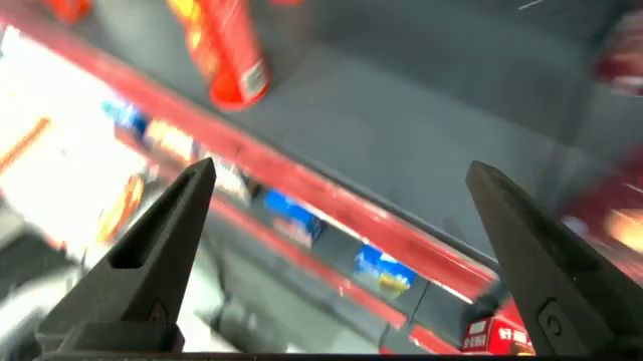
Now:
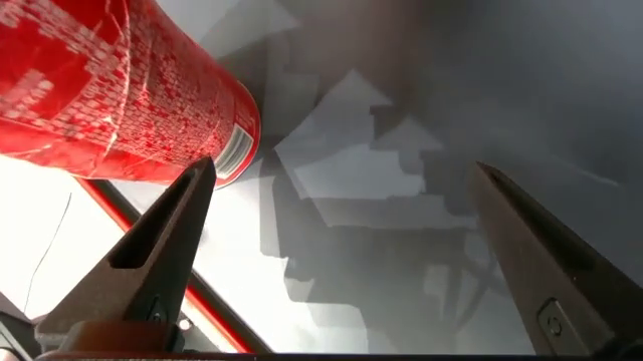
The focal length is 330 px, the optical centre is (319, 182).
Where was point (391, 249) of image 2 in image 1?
[313, 83]
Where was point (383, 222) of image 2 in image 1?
[307, 74]
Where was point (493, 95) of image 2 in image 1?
[352, 18]
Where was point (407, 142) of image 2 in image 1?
[314, 42]
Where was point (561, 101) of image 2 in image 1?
[385, 14]
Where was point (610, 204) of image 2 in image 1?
[418, 46]
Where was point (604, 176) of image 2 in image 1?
[413, 37]
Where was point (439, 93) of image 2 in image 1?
[326, 22]
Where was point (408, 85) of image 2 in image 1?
[310, 21]
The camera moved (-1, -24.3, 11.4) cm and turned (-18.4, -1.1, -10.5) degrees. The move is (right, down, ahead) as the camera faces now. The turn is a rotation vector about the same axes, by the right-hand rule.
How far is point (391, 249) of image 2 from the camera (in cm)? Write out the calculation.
Same point in image 1: (313, 83)
Lens distortion: small
With the camera's turn undone = (313, 83) rotated by (18.4, 1.1, 10.5) degrees = (351, -48)
Shift in y = -48 - 249 = -297 px
Pixels from centre = -48 - 182 = -230 px
Depth = (focal length × move down - pixels from centre × move ahead) / shift = (330 × (-24.3) - (-230) × 11.4) / (-297) = (-8019 - (-2622)) / (-297) = -5397 / (-297) = 18.2 cm
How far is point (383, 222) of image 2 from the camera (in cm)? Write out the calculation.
Same point in image 1: (307, 74)
Lens distortion: small
With the camera's turn undone = (307, 74) rotated by (18.4, 1.1, 10.5) degrees = (346, -62)
Shift in y = -62 - 222 = -284 px
Pixels from centre = -62 - 182 = -244 px
Depth = (focal length × move down - pixels from centre × move ahead) / shift = (330 × (-24.3) - (-244) × 11.4) / (-284) = (-8019 - (-2781.6)) / (-284) = -5237.4 / (-284) = 18.4 cm
